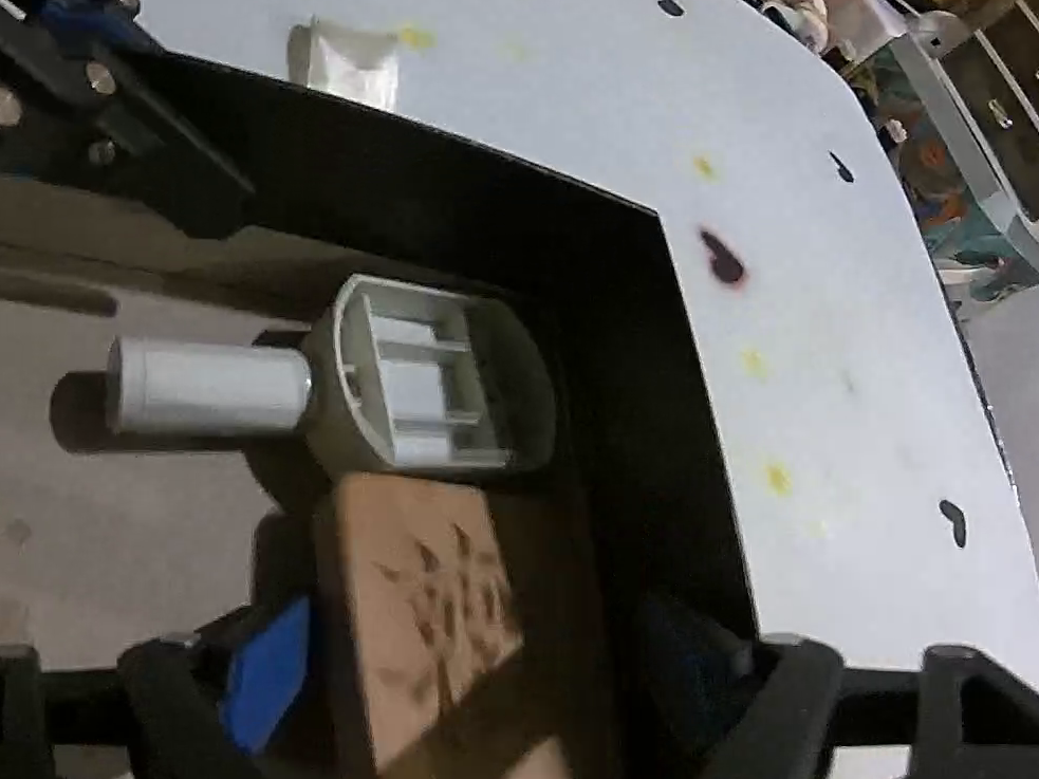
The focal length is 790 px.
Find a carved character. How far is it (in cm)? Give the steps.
Location: (460, 649)
Edges: (394, 569), (491, 668)
Apparent size = √((491 − 394)² + (668 − 569)²) = 139 px
True size ≈ 3.0 cm
Distance from the camera = focal length × true size / apparent size = 790 × 3.0 / 139 = 17.1 cm
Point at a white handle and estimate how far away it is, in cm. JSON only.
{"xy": [211, 388], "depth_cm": 15.5}
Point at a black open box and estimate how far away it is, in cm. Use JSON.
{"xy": [684, 353], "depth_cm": 17.3}
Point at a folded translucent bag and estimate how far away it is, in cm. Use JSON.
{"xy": [344, 57], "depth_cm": 24.7}
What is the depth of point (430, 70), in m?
0.279
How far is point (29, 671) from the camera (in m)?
0.076
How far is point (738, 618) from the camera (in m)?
0.150
